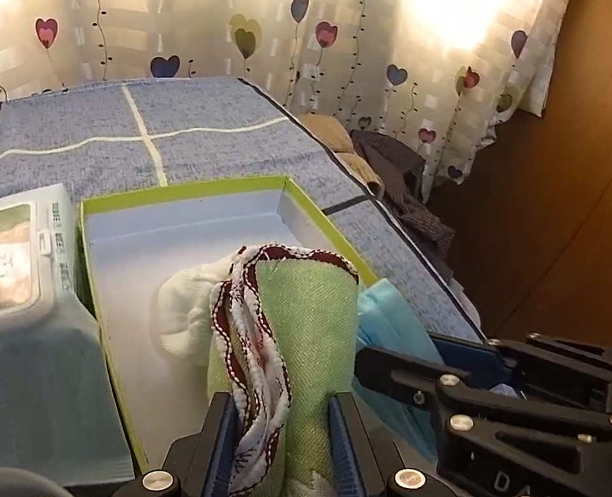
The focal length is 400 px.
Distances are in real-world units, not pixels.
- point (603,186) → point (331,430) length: 868mm.
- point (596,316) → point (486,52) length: 616mm.
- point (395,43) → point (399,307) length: 740mm.
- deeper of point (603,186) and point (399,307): Point (603,186).
